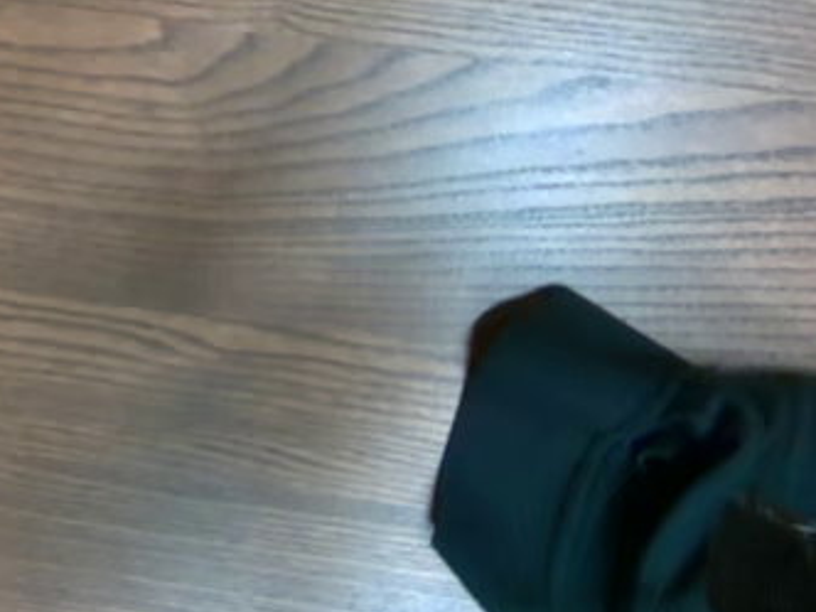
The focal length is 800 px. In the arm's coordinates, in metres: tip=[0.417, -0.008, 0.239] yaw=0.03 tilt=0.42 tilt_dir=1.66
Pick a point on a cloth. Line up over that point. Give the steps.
Cloth: at (613, 438)
Spot straight below the gripper: (346, 297)
Offset right in the image ≈ 0.106 m
Offset up in the image ≈ -0.051 m
Image right, in the arm's axes = (cos(yaw), sin(yaw)) = (cos(0.03), sin(0.03)) = (1.000, 0.030)
Image up, in the arm's axes = (-sin(yaw), cos(yaw)) = (-0.030, 1.000)
Move = offset right × image right + offset up × image up = 0.106 × (1.000, 0.030) + (-0.051) × (-0.030, 1.000) = (0.108, -0.048) m
Target = tip + move = (0.417, -0.008) + (0.108, -0.048) = (0.525, -0.056) m
Length of the move = √(0.108² + (-0.048)²) = 0.118 m
Lined up before moving (within 0.02 m)? 0.118 ≥ 0.02, so no
